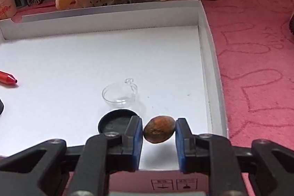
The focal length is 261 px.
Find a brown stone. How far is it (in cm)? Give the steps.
Location: (158, 129)
Edges: (159, 115), (159, 143)
Size in pixels = 143 - 115 = 28 px
Physical size ~ 1.6 cm
Depth = focal length * physical size / size in pixels = 261 * 1.6 / 28 = 14.9 cm
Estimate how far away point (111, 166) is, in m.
0.092
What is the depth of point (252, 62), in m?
0.259
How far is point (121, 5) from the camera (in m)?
0.323
